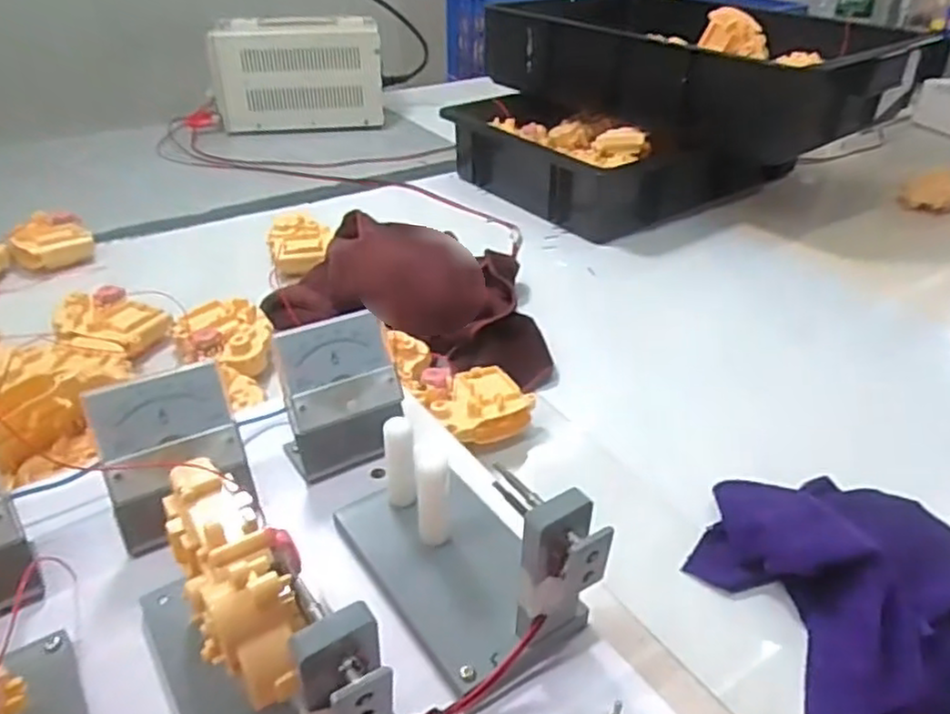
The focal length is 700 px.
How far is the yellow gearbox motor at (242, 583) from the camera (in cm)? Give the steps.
Opposite edges: (203, 457), (275, 704)
Physical size ≈ 9.6 cm
Apparent size = √((275 - 203)² + (704 - 457)²) = 257 px
Depth = focal length × physical size / apparent size = 700 × 9.6 / 257 = 26.1 cm
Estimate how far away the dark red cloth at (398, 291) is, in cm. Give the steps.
Opposite edges: (264, 300), (555, 372)
Physical size ≈ 27.1 cm
Apparent size = √((555 - 264)² + (372 - 300)²) = 300 px
Depth = focal length × physical size / apparent size = 700 × 27.1 / 300 = 63.2 cm
